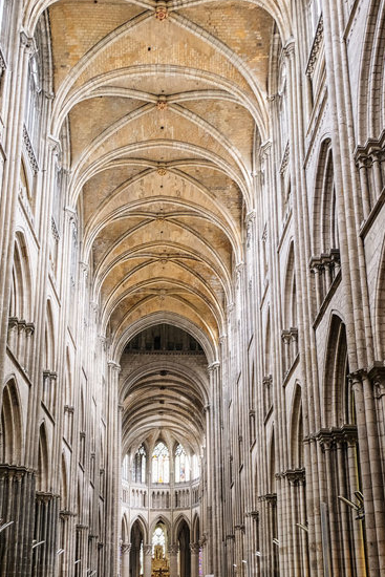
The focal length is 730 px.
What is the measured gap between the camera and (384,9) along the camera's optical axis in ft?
47.5

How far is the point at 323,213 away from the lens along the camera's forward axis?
67.1 feet

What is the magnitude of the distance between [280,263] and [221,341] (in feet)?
82.8

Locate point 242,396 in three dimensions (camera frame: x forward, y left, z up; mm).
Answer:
(38624, -2661, -5686)

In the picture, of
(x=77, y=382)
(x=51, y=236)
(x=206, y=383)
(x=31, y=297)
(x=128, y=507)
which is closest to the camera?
(x=31, y=297)

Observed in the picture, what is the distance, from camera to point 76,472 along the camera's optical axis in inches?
1408

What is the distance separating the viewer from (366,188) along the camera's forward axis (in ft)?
49.0

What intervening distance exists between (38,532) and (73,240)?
617 inches

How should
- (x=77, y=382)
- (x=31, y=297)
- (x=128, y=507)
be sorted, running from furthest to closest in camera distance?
1. (x=128, y=507)
2. (x=77, y=382)
3. (x=31, y=297)

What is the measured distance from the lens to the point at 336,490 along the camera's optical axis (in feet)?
58.8

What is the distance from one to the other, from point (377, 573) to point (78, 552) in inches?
1138

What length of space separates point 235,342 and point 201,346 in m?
15.1

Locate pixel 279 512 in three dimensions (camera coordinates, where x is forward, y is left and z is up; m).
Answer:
(25.56, -3.07, -7.89)

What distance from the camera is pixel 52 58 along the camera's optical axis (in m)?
29.4

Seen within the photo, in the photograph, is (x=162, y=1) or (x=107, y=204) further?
(x=107, y=204)

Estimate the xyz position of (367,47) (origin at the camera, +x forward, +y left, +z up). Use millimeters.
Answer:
(15003, -3483, 4780)

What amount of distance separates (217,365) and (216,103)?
24.2m

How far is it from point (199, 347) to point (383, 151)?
4853 cm

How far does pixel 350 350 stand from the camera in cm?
1446

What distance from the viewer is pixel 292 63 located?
78.7 feet

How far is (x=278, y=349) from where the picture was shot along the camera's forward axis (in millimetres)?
26901

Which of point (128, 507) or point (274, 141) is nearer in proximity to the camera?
point (274, 141)

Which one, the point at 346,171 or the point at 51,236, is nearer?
the point at 346,171
